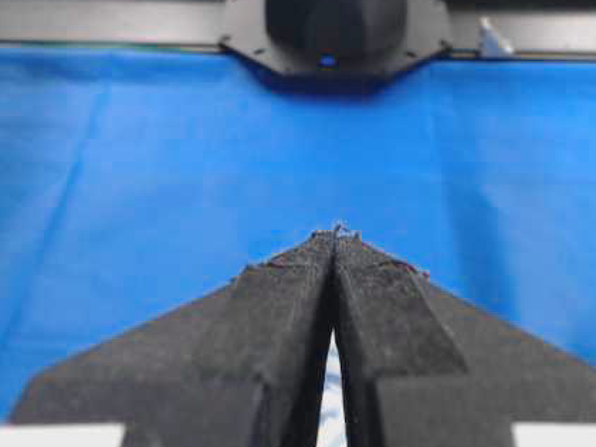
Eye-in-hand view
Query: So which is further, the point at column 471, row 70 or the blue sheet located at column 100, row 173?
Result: I think the point at column 471, row 70.
